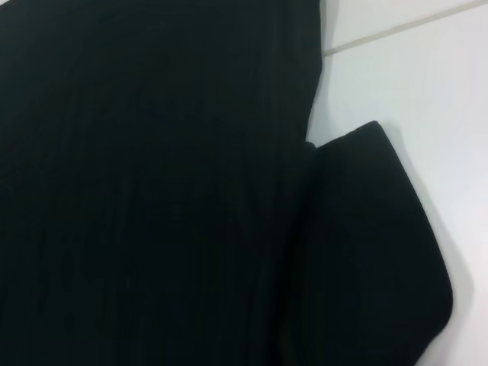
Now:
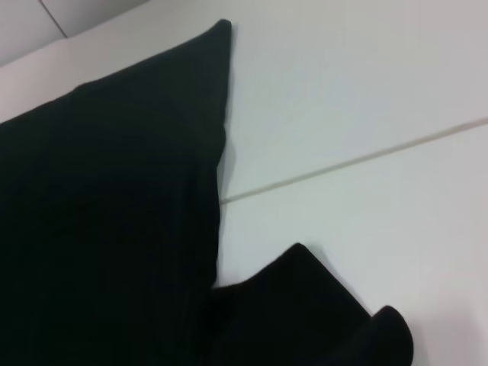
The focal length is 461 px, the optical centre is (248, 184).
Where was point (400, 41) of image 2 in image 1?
out of view
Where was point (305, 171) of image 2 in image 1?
[432, 10]
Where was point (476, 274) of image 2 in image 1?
out of view
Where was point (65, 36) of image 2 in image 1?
out of view
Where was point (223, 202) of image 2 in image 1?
[326, 54]
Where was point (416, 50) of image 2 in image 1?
out of view
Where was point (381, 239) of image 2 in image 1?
out of view
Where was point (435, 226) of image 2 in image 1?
out of view
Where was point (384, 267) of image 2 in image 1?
out of view
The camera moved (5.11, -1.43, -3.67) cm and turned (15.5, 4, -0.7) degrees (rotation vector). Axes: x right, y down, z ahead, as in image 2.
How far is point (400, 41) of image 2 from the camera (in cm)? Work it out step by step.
In image 1: out of view, so can't triangulate
Estimated depth ≈ 42.7 cm
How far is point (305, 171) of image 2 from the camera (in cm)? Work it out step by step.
In image 1: (432, 10)
Lens distortion: small
Without the rotation = (432, 10) rotated by (-15.5, -4, 0.7) degrees = (387, 147)
Disparity in x = 387 - 305 = 82 px
Pixels from centre = 387 - 248 = 139 px
Depth = (focal length × move right - pixels from centre × move ahead) / disparity = (461 × 5.11 - 139 × (-3.67)) / 82 = (2355.71 - (-510.13)) / 82 = 2865.84 / 82 = 34.9 cm
